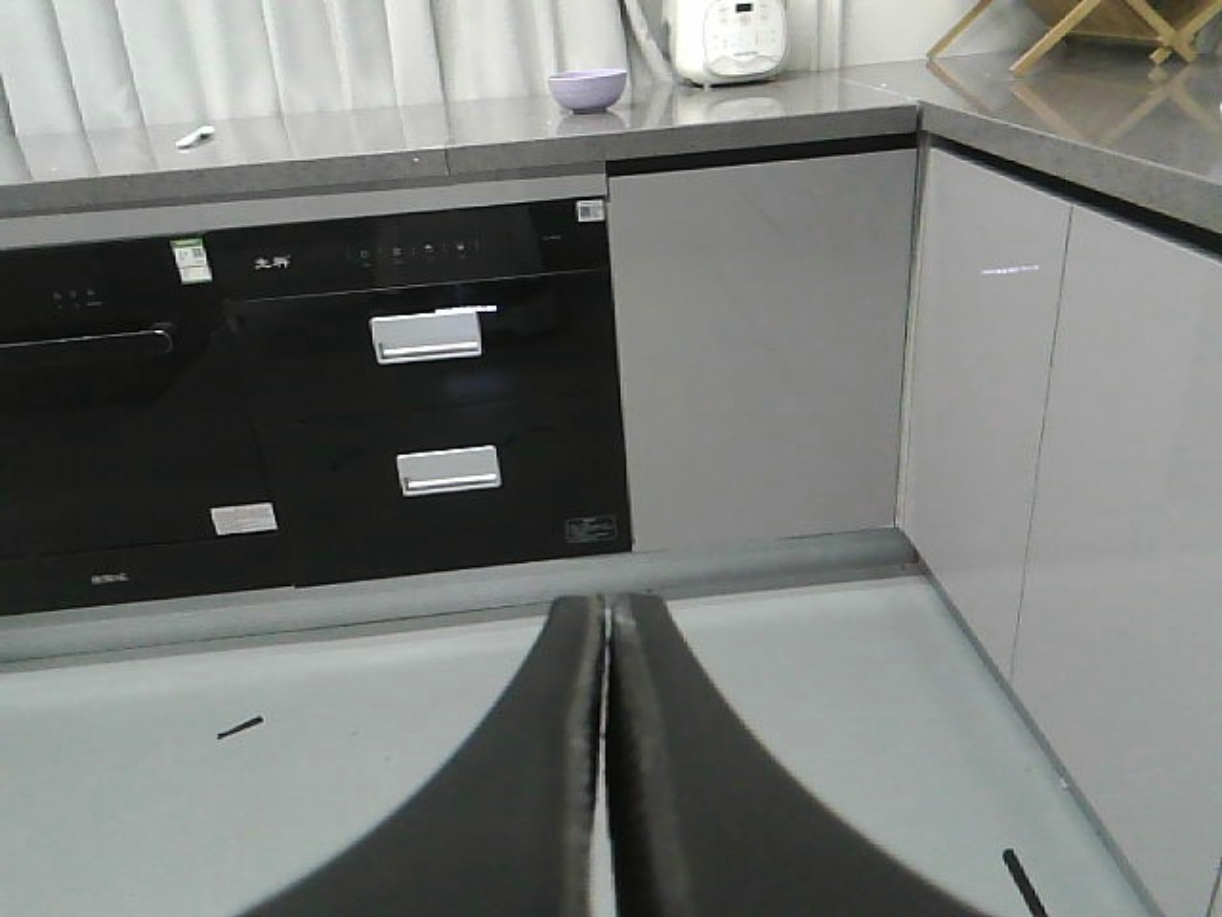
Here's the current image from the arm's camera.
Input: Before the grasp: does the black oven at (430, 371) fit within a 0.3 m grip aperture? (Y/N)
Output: N
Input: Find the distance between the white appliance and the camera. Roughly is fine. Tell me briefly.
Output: The range from the camera to the white appliance is 1.7 m.
